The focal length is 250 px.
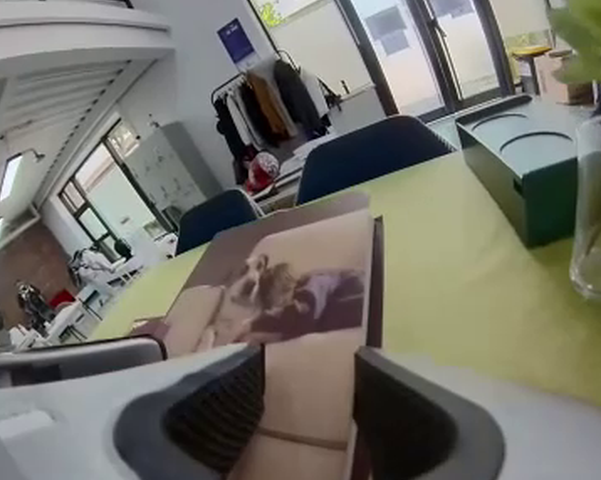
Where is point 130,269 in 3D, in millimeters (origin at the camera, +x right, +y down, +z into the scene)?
(-3379, 618, 4522)

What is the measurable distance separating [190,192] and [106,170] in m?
2.33

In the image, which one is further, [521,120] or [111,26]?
[111,26]

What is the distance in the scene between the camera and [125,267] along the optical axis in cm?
453.3

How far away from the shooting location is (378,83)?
265.8 cm

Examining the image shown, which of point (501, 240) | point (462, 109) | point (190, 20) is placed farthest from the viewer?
point (462, 109)

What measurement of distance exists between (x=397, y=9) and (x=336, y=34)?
78.4cm

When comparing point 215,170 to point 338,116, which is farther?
point 215,170

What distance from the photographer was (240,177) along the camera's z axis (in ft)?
9.38

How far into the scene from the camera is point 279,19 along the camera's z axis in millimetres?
2431

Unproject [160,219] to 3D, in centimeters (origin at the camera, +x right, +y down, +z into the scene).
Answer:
(-256.5, -36.0, 430.5)

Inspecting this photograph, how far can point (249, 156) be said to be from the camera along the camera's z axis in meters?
2.69

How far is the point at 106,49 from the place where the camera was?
1661 millimetres

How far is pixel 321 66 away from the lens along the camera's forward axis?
8.791ft

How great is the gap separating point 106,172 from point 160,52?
2.63 meters

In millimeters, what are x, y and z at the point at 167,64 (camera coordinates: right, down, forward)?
(-1718, -2199, 2593)

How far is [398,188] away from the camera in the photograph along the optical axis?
427mm

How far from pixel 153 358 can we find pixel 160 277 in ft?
2.13

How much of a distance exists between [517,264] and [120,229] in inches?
233.74

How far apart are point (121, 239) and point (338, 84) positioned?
4.67 m

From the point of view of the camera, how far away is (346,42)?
247.3cm

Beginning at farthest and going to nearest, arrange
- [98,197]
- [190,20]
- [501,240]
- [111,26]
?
[98,197] → [190,20] → [111,26] → [501,240]
